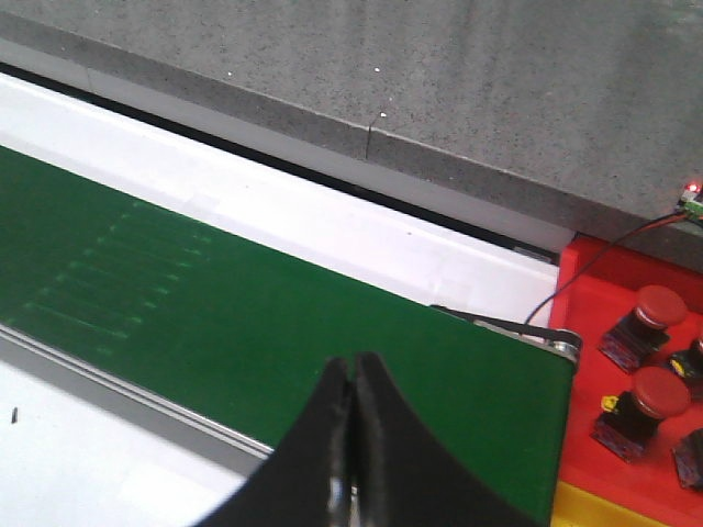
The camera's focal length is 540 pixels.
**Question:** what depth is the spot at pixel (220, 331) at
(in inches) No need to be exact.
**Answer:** 15

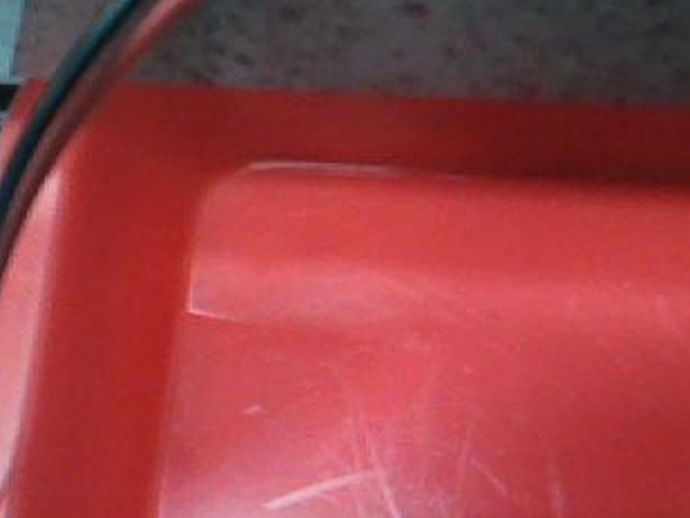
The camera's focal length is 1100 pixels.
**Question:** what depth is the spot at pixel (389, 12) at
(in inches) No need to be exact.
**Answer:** 4

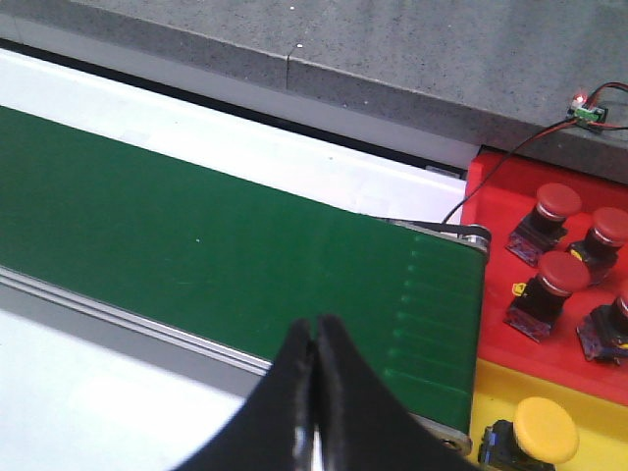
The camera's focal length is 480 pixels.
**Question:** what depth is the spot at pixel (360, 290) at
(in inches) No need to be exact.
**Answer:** 14

